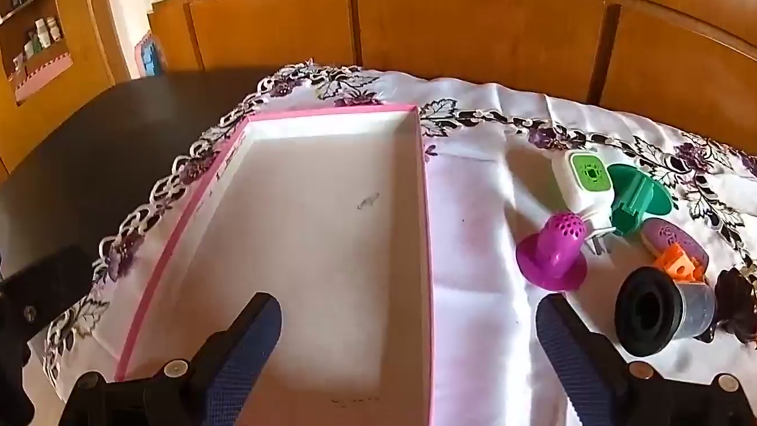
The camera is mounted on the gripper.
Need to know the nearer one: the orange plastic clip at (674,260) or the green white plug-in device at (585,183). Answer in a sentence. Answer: Looking at the orange plastic clip at (674,260) and the green white plug-in device at (585,183), what sits nearer the lens is the orange plastic clip.
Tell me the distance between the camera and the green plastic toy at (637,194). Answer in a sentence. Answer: The distance between the lens and the green plastic toy at (637,194) is 256 millimeters.
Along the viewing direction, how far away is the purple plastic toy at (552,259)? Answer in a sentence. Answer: The distance between the lens and the purple plastic toy at (552,259) is 223 millimeters.
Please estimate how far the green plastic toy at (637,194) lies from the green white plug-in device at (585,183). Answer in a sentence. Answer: The real-world distance between the green plastic toy at (637,194) and the green white plug-in device at (585,183) is approximately 58 millimeters.
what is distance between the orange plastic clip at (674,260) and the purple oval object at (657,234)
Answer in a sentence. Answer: Going straight from the orange plastic clip at (674,260) to the purple oval object at (657,234) covers 41 millimeters.
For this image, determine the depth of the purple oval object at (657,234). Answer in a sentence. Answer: The purple oval object at (657,234) sits 236 millimeters from the camera.
